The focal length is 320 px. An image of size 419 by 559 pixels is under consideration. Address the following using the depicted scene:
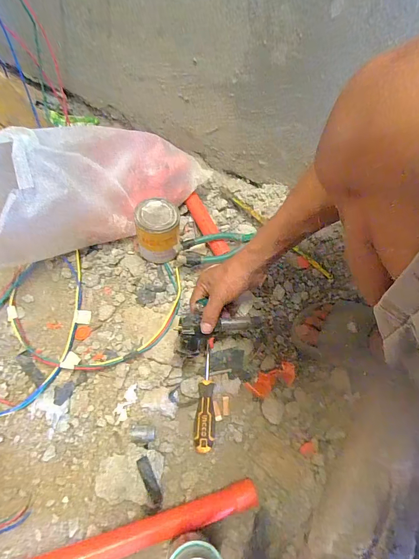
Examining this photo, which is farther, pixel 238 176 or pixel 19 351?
pixel 238 176

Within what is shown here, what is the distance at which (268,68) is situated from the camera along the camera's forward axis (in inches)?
19.52

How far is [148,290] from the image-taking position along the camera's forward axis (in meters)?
0.631

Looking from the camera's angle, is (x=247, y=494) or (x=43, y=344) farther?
(x=43, y=344)

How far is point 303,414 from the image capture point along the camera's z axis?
547 mm

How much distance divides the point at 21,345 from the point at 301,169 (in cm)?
60.7

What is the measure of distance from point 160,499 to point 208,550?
0.161 meters

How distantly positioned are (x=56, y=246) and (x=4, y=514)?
1.372 ft

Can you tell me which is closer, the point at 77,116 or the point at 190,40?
the point at 190,40

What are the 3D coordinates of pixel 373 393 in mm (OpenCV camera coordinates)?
(270, 187, 533)

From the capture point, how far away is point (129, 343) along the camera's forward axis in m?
0.583

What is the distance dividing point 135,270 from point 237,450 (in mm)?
379

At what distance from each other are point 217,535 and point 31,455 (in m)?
0.304

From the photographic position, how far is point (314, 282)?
63.5 cm

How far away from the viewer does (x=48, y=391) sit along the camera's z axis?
53.9 cm

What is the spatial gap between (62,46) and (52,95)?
0.173 m

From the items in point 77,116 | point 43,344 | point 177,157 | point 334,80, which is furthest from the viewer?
point 77,116

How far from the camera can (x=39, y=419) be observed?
1.698 ft

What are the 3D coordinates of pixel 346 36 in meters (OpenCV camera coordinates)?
(0.174, -0.308, 0.410)

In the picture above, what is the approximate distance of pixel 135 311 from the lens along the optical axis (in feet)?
2.006

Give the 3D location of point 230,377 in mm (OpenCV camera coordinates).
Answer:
(37, 172, 567)

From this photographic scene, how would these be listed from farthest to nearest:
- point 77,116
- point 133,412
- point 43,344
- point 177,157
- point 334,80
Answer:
point 77,116 > point 177,157 > point 43,344 > point 133,412 > point 334,80

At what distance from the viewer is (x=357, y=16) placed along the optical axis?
1.267 feet
